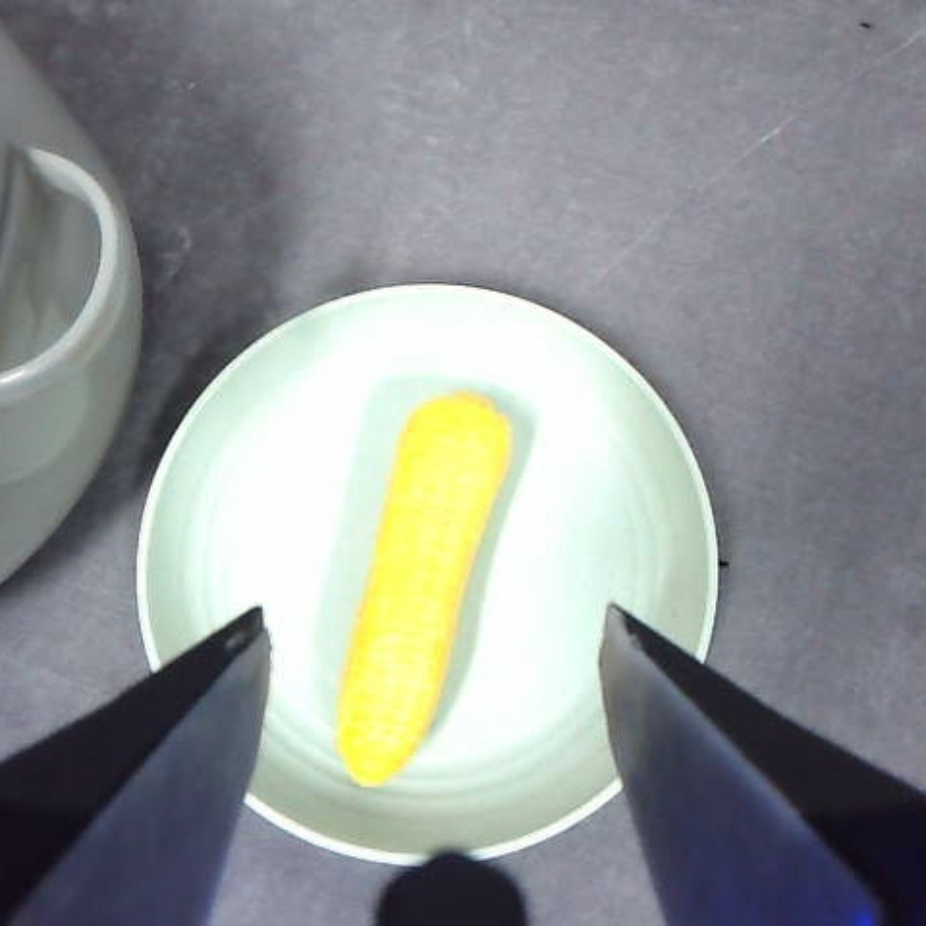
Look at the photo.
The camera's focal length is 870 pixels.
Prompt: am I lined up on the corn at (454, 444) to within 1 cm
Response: Nope

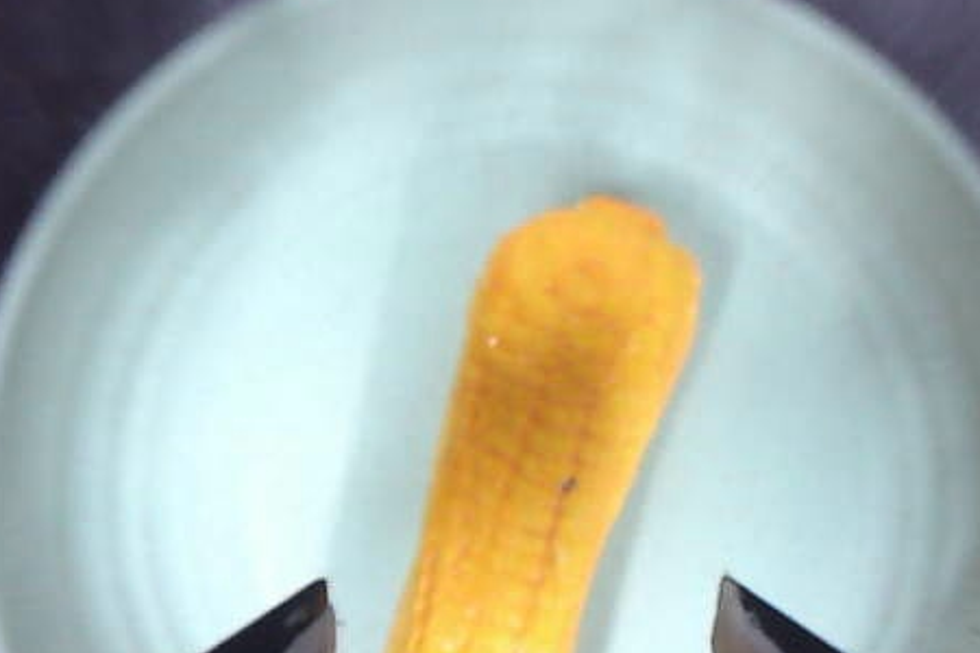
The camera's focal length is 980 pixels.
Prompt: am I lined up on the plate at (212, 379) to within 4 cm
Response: Nope

